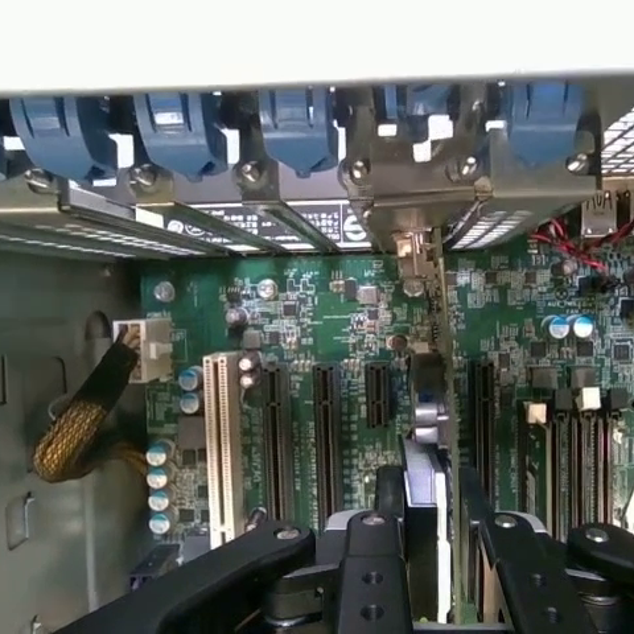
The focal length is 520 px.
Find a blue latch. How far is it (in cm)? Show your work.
Pixel: (297, 126)
Edge pixels: (263, 135), (335, 129)
Apparent size = √((335 - 263)² + (135 - 129)²) = 72 px
True size ≈ 1.2 cm
Distance from the camera = focal length · true size / apparent size = 520 · 1.2 / 72 = 8.7 cm
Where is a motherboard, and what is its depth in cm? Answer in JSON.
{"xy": [601, 383], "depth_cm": 20.7}
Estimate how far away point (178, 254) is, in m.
0.191
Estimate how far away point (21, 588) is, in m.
0.152
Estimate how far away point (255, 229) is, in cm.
14.2
